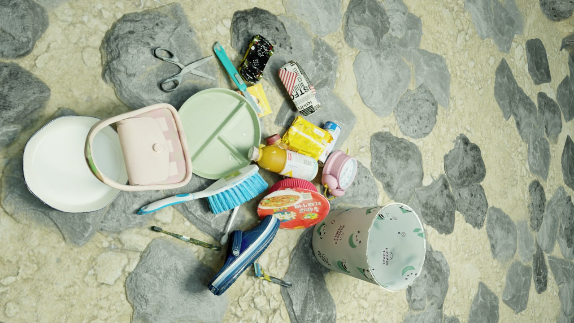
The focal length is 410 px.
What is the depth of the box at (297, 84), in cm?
120.4
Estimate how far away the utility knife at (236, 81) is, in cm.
108.7
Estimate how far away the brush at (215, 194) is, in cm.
101.3
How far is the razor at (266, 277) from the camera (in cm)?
112.7
